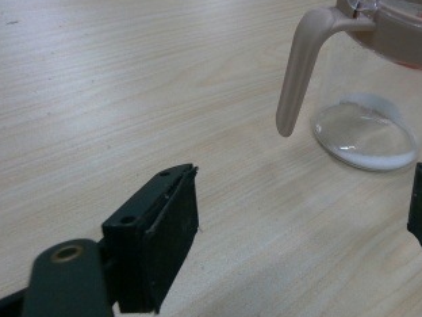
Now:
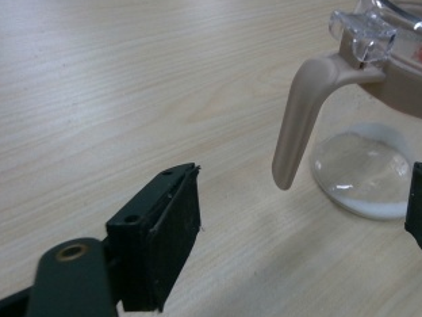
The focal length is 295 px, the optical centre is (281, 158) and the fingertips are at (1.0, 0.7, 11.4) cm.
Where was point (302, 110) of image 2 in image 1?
[303, 55]
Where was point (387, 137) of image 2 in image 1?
[381, 107]
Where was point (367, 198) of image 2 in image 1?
[362, 152]
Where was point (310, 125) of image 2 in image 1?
[309, 68]
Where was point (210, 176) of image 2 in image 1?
[218, 131]
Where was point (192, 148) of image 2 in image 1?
[203, 107]
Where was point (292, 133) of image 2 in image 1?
[295, 81]
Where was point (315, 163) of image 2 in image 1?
[316, 125]
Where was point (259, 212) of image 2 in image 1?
[263, 160]
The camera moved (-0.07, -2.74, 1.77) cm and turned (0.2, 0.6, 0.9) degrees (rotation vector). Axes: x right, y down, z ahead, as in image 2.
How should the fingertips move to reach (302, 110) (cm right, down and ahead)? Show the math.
Same point in image 1: (303, 55)
Lens distortion: small
Corrected for the turn = (303, 55) rotated by (-0.2, -0.6, -0.9) degrees = (298, 56)
Disparity in y = 56 - 110 = -54 px
Pixels from centre = 56 - 158 = -102 px
Depth = (focal length * move down - pixels from centre * move ahead) / disparity = (295 * (-2.74) - (-102) * 1.77) / (-54) = (-808.3 - (-180.54)) / (-54) = -627.76 / (-54) = 11.6 cm
Right of the camera = (x - centre x) * depth / focal length = (302 - 281) * 11.6 / 295 = 0.8 cm
Down from the camera = (y - centre y) * depth / focal length = (110 - 158) * 11.6 / 295 = -1.9 cm
From the fingertips = (right, down, depth) - fingertips = (0.8, -1.9, 11.6) - (1.0, 0.7, 11.4) = (-0.2, -2.6, 0.2) cm
Between the fingers? no
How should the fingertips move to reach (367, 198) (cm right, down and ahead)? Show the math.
Same point in image 1: (362, 152)
Lens distortion: small
Corrected for the turn = (362, 152) rotated by (-0.2, -0.6, -0.9) degrees = (359, 152)
Disparity in y = 152 - 198 = -46 px
Pixels from centre = 152 - 158 = -6 px
Depth = (focal length * move down - pixels from centre * move ahead) / disparity = (295 * (-2.74) - (-6) * 1.77) / (-46) = (-808.3 - (-10.62)) / (-46) = -797.68 / (-46) = 17.3 cm
Right of the camera = (x - centre x) * depth / focal length = (367 - 281) * 17.3 / 295 = 5.0 cm
Down from the camera = (y - centre y) * depth / focal length = (198 - 158) * 17.3 / 295 = 2.3 cm
From the fingertips = (right, down, depth) - fingertips = (5.0, 2.3, 17.3) - (1.0, 0.7, 11.4) = (4.0, 1.6, 5.9) cm
Between the fingers? no
